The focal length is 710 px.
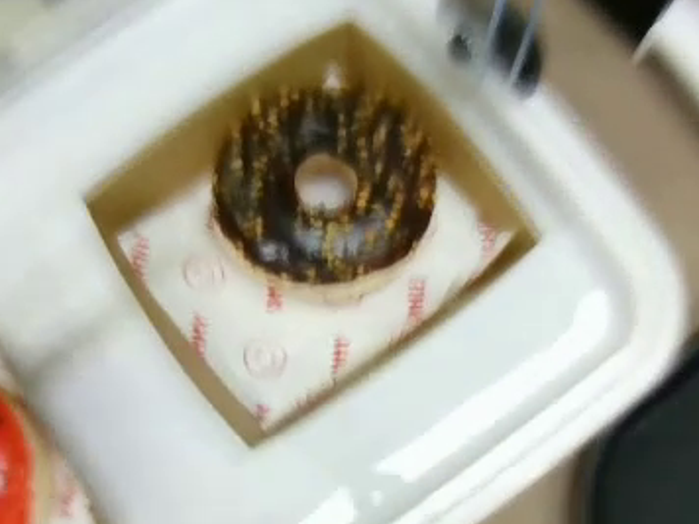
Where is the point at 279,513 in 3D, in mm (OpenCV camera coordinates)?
(-28, 102, 277)

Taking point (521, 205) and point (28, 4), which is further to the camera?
point (28, 4)

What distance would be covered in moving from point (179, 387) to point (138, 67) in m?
0.16

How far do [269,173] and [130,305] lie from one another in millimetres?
87

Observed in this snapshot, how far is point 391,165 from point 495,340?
0.08 metres

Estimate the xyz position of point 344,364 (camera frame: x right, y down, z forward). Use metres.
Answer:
(-0.002, 0.042, 0.291)

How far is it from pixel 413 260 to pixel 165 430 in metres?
0.13

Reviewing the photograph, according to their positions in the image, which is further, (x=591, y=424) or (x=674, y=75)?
(x=674, y=75)

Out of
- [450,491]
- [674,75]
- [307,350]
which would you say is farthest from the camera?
[674,75]

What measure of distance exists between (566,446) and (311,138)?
0.16m

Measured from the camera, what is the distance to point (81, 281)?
0.31m

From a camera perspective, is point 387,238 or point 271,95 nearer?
point 387,238

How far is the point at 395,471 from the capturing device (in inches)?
11.04

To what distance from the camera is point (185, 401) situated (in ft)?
0.95

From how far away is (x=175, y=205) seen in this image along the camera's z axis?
0.30 metres

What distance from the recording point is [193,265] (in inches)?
11.80

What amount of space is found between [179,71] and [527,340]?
207mm

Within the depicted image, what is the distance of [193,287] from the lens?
29.7 cm

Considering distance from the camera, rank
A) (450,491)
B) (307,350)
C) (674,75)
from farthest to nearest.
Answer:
(674,75) → (307,350) → (450,491)

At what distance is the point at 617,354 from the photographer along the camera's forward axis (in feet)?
0.92

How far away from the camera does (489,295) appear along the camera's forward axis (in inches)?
11.79

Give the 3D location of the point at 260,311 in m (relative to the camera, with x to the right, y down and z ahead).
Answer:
(-0.038, 0.021, 0.298)

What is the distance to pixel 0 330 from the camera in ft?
0.99
